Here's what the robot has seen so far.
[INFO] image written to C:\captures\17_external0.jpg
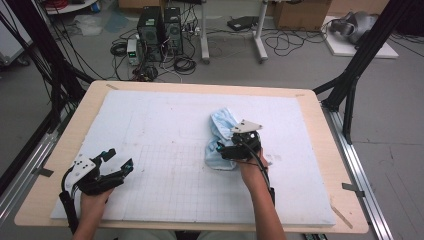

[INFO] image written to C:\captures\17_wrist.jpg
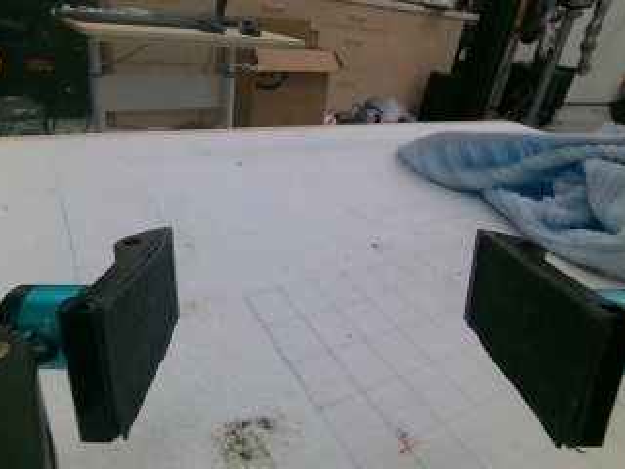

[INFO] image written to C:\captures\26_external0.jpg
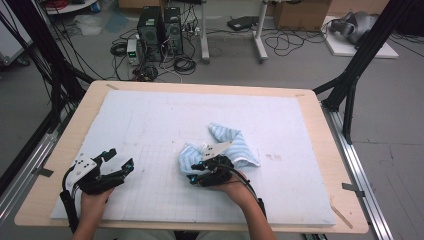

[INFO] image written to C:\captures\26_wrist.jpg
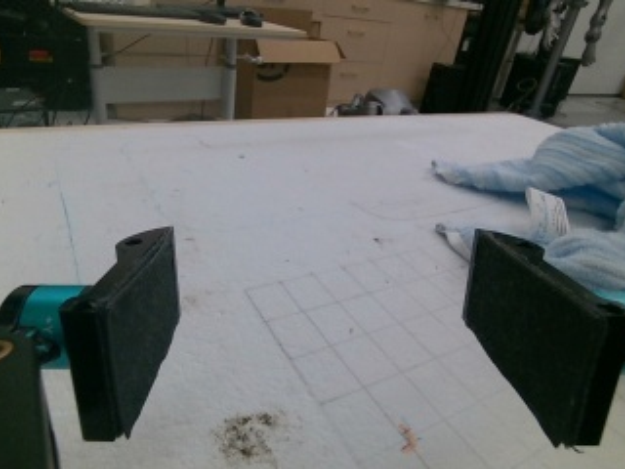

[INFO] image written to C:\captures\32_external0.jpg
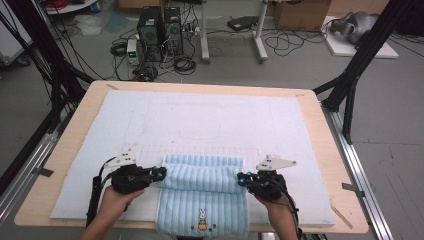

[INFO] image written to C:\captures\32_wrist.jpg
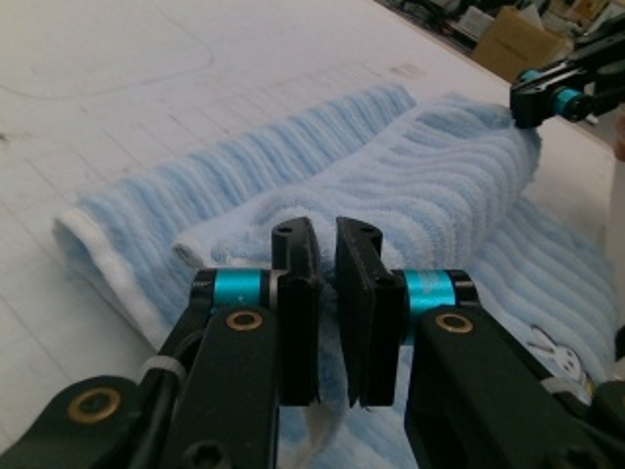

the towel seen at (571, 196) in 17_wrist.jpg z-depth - 13.1 inches.
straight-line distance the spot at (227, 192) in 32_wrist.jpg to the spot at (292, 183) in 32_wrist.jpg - 1.4 inches.
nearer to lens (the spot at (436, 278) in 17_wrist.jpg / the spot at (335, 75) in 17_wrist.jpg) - The spot at (436, 278) in 17_wrist.jpg.
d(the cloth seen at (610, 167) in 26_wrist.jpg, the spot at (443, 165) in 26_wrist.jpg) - 4.8 inches.
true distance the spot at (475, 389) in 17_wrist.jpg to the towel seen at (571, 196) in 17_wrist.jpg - 8.7 inches.
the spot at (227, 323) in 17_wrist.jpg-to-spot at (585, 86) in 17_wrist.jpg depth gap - 146.7 inches.
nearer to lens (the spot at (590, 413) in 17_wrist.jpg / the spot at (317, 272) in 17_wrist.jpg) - The spot at (590, 413) in 17_wrist.jpg.
